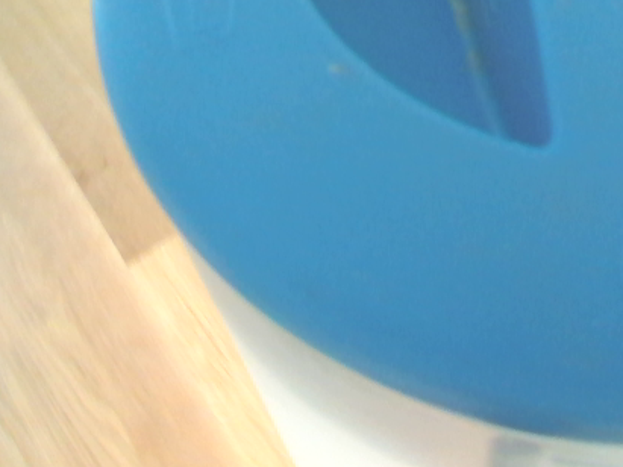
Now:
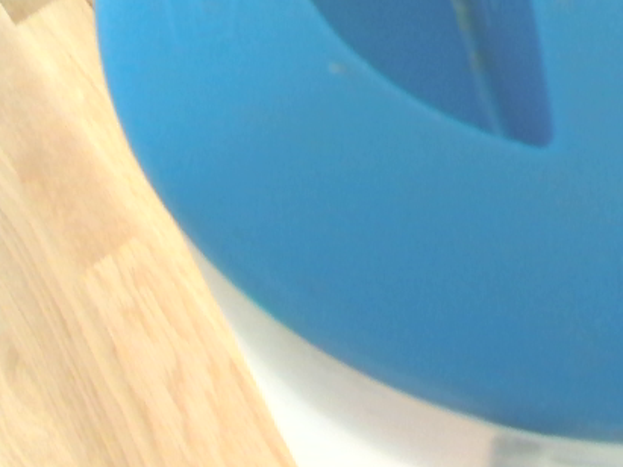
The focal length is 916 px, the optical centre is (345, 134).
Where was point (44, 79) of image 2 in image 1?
[159, 348]
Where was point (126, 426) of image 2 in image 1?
out of view
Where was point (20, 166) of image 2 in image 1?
[138, 456]
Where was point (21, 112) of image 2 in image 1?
[136, 388]
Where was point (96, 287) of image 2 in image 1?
out of view
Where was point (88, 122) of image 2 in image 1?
[211, 404]
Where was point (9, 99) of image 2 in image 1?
[121, 370]
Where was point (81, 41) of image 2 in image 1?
[197, 302]
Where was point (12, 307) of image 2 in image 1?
out of view
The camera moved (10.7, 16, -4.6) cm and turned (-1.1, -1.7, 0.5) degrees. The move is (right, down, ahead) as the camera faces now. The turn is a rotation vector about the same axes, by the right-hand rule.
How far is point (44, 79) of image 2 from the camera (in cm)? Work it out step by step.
Same point in image 1: (159, 348)
Lens distortion: small
Without the rotation = (159, 348) rotated by (1.1, 1.7, -0.5) degrees = (190, 330)
Disparity in y = 330 - 79 = 251 px
Pixels from centre = 330 - 134 = 196 px
Depth = (focal length * move down - pixels from centre * move ahead) / disparity = (916 * 16 - 196 * (-4.6)) / 251 = (14656 - (-901.6)) / 251 = 15557.6 / 251 = 62.0 cm
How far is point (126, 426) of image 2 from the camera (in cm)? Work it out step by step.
Same point in image 1: out of view, so can't triangulate
Estimated depth ~ 51.3 cm
